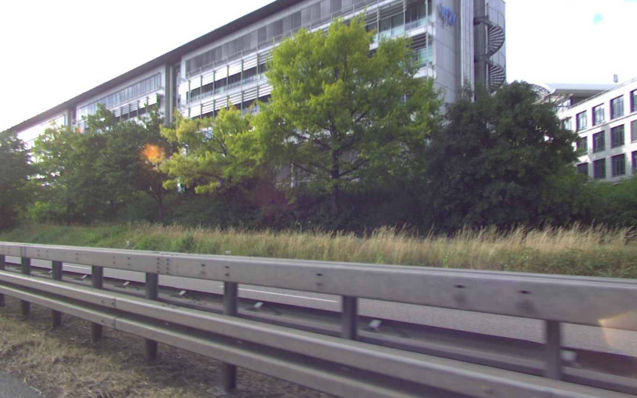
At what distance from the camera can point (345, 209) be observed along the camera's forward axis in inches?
1099

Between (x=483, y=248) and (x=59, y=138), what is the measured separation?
5523 centimetres

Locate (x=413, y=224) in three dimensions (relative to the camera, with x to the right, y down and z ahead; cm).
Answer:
(543, 146, 2672)

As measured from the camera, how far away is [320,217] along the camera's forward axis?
2821cm

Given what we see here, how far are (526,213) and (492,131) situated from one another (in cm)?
495

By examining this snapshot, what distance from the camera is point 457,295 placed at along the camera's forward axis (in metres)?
11.2

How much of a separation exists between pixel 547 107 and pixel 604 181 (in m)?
4.53

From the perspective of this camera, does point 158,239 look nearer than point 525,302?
No

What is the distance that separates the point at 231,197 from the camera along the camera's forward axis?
1391 inches

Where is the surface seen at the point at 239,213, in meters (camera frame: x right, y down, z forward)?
(-5.75, 1.04, 34.13)

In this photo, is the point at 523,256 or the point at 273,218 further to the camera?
the point at 273,218

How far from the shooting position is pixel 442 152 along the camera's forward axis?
22.9 metres

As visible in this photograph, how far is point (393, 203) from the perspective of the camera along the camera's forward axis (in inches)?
1097

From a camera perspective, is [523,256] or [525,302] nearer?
[525,302]

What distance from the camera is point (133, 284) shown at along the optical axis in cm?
1239

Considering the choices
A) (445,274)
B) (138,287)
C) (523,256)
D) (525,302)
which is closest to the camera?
(525,302)

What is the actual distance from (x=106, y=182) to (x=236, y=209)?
815 inches

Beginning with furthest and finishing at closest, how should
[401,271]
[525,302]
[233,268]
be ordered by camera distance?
[233,268]
[401,271]
[525,302]

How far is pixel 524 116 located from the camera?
2172cm

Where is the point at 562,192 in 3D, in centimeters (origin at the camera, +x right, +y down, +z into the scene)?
(1147, -28, 2183)

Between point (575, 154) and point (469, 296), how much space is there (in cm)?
1504

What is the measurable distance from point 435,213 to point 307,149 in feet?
28.2

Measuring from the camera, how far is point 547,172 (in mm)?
21887
